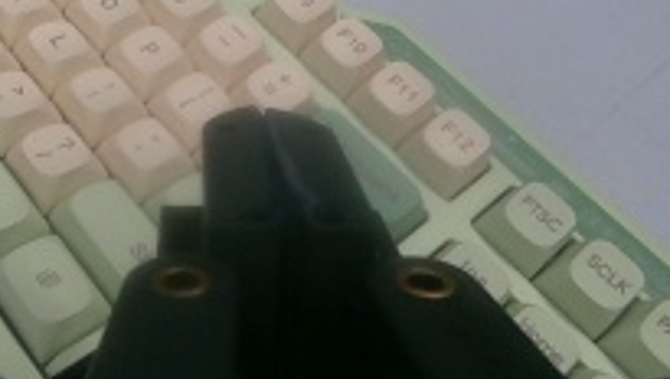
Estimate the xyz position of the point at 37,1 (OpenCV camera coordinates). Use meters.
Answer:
(-0.077, -0.049, 0.173)

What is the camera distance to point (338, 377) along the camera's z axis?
0.273 feet

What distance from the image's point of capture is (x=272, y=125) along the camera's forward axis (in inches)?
3.99

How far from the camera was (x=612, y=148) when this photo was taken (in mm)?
270

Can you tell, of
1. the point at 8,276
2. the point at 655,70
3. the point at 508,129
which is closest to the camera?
the point at 8,276

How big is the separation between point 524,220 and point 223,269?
11.9cm

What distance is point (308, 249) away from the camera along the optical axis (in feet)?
0.26

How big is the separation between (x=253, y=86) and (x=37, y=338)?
0.08 m

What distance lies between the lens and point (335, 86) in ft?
0.63

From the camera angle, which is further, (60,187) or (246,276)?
(60,187)

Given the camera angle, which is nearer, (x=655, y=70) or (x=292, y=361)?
(x=292, y=361)

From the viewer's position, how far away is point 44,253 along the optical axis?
0.14m

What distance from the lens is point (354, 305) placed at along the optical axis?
0.08 meters

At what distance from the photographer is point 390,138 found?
187mm

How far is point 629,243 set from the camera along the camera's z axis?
0.639ft

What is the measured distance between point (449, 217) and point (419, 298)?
4.38 inches

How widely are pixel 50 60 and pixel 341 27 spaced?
3.08 inches

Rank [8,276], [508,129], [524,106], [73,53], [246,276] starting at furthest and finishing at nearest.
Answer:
[524,106], [508,129], [73,53], [8,276], [246,276]

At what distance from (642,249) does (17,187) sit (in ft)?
0.50

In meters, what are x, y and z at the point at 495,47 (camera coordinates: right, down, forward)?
(0.059, -0.054, 0.282)

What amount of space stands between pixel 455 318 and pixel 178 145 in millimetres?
106

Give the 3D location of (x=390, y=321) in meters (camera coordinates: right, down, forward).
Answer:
(0.005, 0.013, 0.071)

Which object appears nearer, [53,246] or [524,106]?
[53,246]
